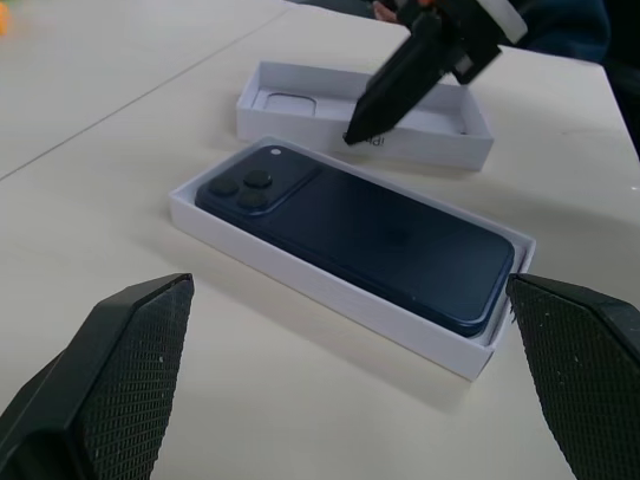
Depth to the surface at 625,412, please.
1. 12.4 inches
2. 5.7 inches
3. 2.6 inches
Answer: 3.
Depth to the surface at 326,252, please.
1. 8.2 inches
2. 54.0 inches
3. 15.3 inches
4. 28.7 inches
Answer: 1.
Depth to the surface at 322,420, please.
1. 3.2 inches
2. 6.5 inches
Answer: 2.
Depth to the surface at 96,357, please.
1. 1.0 inches
2. 2.5 inches
3. 1.6 inches
4. 0.7 inches
Answer: 2.
Depth to the surface at 616,192, please.
1. 7.6 inches
2. 12.8 inches
Answer: 2.
Depth to the surface at 487,306, please.
1. 16.3 inches
2. 35.1 inches
3. 7.6 inches
Answer: 3.
Does the gap between the lens and the surface at 105,432 exceed 3 inches?
1. Yes
2. No
Answer: 2.
